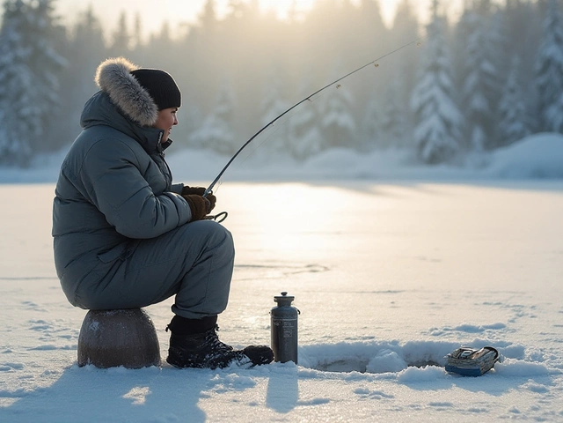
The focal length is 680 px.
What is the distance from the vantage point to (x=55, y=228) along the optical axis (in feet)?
10.8

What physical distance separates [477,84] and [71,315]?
46.5 metres

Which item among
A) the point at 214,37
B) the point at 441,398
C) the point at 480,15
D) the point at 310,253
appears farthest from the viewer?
the point at 214,37

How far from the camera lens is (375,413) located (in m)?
2.76

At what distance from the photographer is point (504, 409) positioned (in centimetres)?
283

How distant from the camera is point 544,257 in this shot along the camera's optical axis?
25.2 feet

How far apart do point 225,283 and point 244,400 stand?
64cm

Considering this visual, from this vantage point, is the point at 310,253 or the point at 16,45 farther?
the point at 16,45

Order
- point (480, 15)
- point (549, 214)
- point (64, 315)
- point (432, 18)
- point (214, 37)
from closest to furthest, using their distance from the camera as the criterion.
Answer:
1. point (64, 315)
2. point (549, 214)
3. point (432, 18)
4. point (480, 15)
5. point (214, 37)

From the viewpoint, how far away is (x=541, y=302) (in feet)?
17.1

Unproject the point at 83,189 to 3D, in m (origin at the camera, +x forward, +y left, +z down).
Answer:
(3.18, 0.92, -0.10)

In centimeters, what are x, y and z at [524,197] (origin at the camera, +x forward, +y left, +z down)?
(1730, -615, -34)

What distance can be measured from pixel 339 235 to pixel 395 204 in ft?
18.6

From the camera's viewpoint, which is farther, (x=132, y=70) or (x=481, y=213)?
(x=481, y=213)

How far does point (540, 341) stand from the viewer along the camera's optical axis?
3.99m

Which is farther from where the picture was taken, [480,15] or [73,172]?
[480,15]

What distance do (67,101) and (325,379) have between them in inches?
2296

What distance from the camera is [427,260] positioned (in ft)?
25.0

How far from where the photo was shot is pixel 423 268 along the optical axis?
707 cm

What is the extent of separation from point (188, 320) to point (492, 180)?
26629 mm

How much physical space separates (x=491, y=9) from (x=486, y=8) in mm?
540

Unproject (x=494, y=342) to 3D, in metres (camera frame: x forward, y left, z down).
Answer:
(3.95, -1.23, 0.75)

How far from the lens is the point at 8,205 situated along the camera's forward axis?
15.5m
